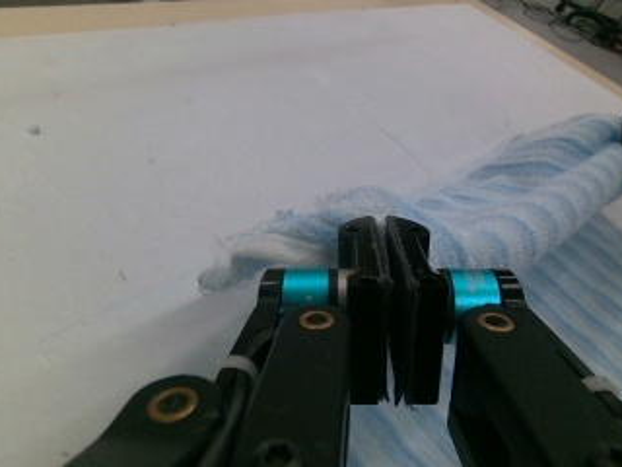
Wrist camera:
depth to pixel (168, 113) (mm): 252
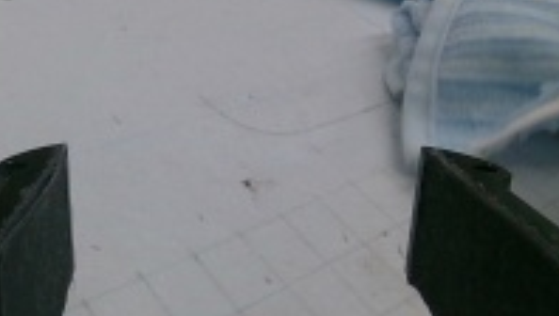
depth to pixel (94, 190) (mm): 202
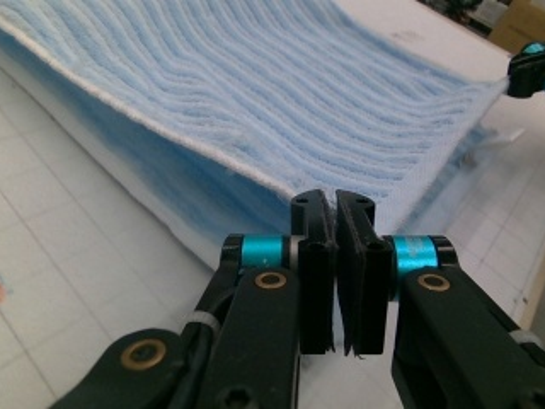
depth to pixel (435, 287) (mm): 69
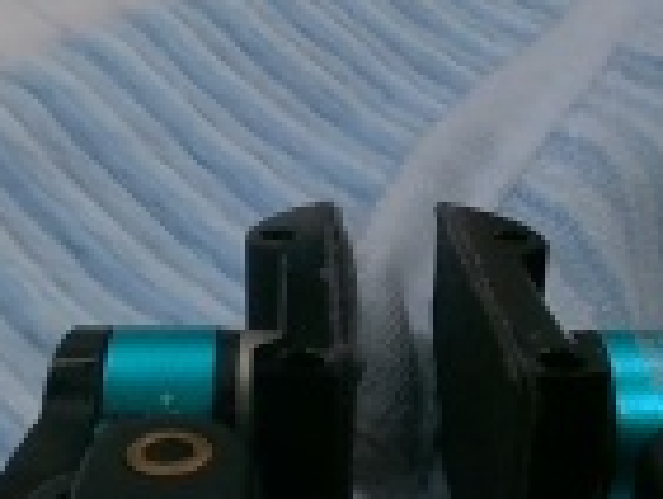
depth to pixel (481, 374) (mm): 85
